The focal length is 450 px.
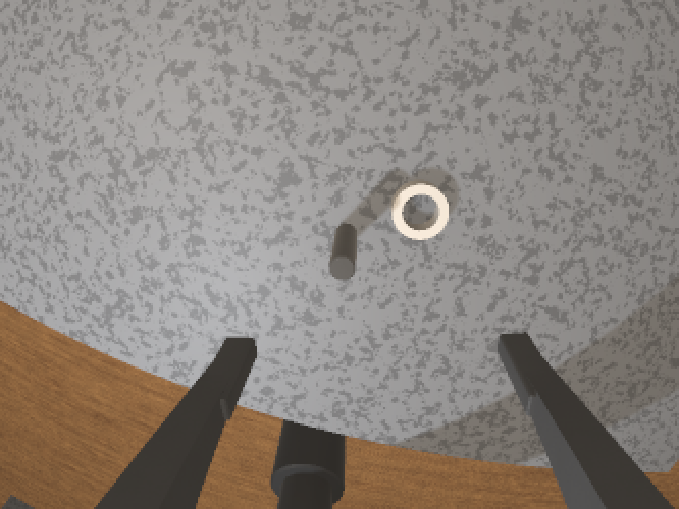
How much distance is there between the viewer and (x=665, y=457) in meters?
0.51

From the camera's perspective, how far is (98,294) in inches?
17.41

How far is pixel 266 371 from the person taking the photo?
461 mm

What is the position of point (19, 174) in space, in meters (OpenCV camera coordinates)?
(-0.354, -0.077, 0.400)

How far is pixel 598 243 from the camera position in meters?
0.39

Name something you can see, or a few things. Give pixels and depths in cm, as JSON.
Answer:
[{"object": "cylinder", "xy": [343, 253], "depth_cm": 32.7}]

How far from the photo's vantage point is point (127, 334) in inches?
18.01

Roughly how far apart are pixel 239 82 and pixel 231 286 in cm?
19.1

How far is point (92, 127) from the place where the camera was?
1.245 ft

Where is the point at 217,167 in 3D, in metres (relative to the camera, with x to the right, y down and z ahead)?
(-0.111, -0.076, 0.388)

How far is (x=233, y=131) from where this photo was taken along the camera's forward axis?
1.232ft

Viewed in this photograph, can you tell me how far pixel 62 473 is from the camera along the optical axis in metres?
1.92
